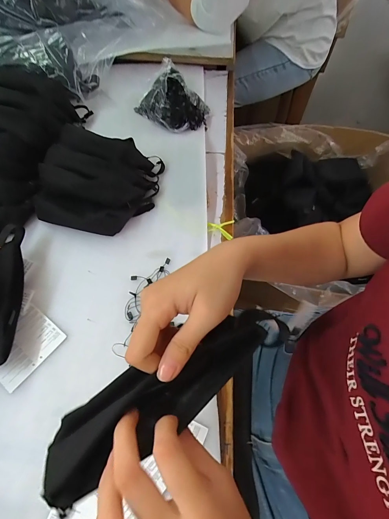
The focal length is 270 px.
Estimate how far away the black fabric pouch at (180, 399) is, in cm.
21.9
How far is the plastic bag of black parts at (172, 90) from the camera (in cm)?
61.3
